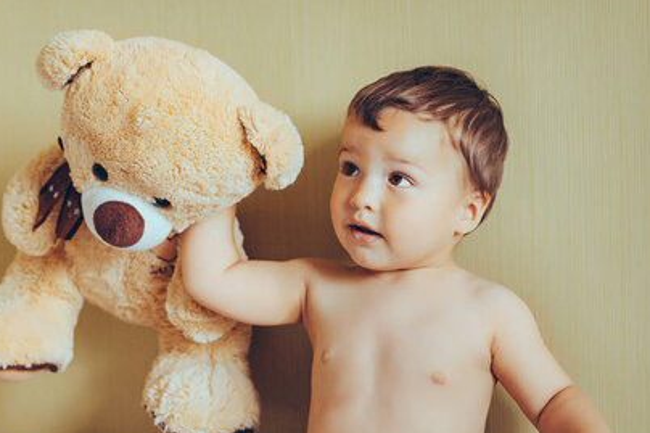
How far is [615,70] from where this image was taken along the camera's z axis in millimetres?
1066

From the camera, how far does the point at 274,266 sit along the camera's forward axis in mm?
1020

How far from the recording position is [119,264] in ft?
3.46

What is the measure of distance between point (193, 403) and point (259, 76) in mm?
494

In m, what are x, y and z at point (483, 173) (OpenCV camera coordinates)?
(0.19, -0.05, 0.92)

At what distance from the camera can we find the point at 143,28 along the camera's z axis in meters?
1.20

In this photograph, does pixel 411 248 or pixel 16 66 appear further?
pixel 16 66

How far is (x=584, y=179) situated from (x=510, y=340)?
0.29 meters

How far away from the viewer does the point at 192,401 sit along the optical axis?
1.00 m

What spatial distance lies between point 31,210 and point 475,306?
60 centimetres

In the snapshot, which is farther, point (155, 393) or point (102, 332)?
point (102, 332)

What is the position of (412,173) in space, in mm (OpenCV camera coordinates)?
(102, -50, 893)

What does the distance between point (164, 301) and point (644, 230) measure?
2.22ft

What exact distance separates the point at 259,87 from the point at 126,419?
581 millimetres

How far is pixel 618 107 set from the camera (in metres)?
1.07

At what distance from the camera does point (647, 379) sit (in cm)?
108

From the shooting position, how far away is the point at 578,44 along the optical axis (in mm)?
1074

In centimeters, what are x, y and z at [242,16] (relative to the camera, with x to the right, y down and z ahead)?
(-13, -30, 117)

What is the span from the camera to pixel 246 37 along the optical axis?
3.83ft

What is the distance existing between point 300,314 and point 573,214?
410mm

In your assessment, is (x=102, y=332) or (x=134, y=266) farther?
(x=102, y=332)
